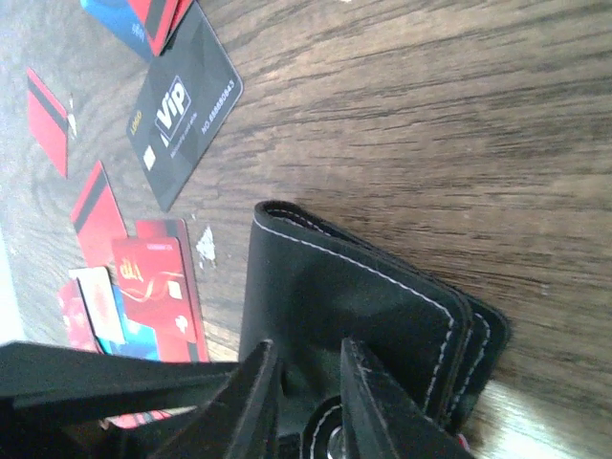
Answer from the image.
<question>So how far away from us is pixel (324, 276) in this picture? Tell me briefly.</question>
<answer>It's 0.095 metres away.</answer>
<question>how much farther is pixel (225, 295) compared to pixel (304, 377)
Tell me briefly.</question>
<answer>Something like 0.057 metres.</answer>
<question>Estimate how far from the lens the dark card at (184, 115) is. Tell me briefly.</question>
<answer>Around 0.159 metres.</answer>
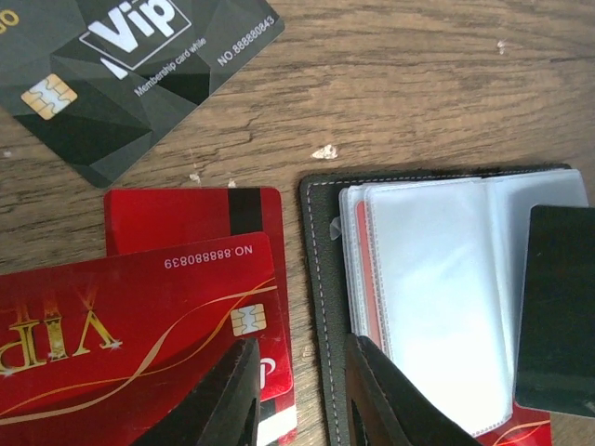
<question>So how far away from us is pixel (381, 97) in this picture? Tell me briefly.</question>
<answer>It's 0.146 metres away.</answer>
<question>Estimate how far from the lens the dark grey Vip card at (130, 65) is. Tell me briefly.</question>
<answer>Around 0.108 metres.</answer>
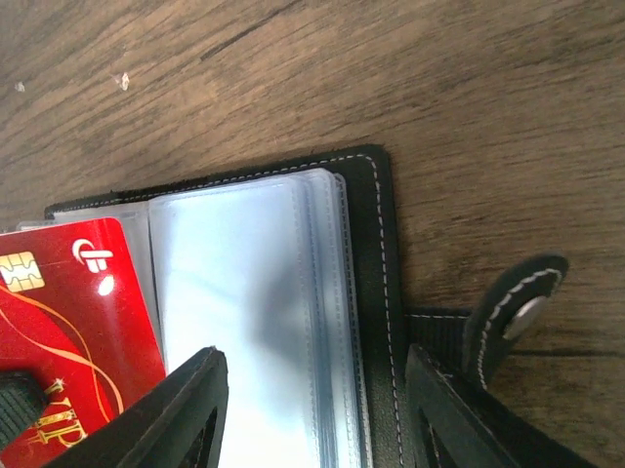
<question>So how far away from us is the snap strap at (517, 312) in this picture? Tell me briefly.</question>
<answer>It's 0.084 metres away.</answer>
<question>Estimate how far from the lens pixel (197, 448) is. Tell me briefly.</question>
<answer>Around 0.080 metres.</answer>
